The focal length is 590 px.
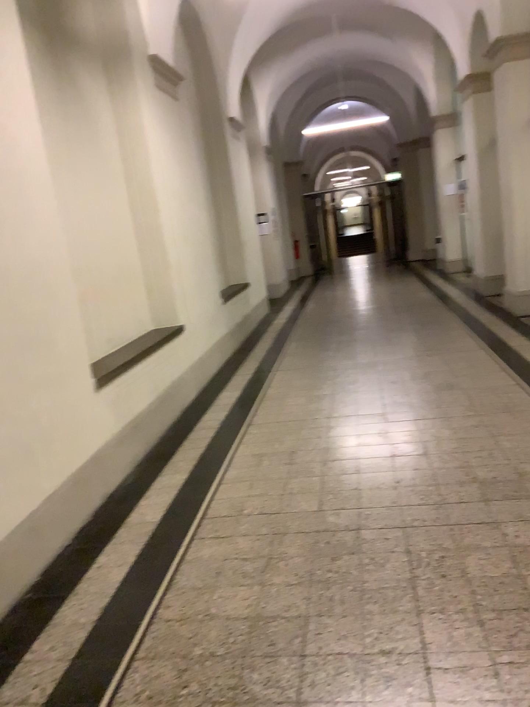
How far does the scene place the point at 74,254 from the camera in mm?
3703

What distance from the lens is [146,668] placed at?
2.03m

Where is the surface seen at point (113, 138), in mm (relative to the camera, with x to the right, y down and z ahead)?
(-1208, -1665, 4711)

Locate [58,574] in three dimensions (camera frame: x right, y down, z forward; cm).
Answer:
(-95, 105, 270)

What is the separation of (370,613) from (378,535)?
0.54 m

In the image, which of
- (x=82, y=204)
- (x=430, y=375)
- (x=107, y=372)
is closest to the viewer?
(x=107, y=372)

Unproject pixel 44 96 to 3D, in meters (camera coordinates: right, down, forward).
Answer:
(-1.21, -1.37, 3.23)

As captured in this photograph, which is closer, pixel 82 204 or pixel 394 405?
pixel 82 204

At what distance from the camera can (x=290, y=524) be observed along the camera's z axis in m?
2.86

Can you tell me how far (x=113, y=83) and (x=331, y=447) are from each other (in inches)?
137

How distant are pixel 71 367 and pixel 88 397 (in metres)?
0.25

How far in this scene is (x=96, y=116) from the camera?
14.5 feet

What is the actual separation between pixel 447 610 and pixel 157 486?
6.39ft

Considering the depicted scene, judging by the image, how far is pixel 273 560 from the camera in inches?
101

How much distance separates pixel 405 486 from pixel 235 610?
1217 millimetres

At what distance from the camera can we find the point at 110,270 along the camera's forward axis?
4.39 meters

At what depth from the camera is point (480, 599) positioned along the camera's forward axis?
213 cm

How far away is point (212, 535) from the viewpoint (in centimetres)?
286

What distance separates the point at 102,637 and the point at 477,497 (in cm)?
181

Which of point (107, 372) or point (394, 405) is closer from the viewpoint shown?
point (107, 372)

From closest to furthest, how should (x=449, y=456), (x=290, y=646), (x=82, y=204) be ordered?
(x=290, y=646) → (x=449, y=456) → (x=82, y=204)

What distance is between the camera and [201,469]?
12.1ft
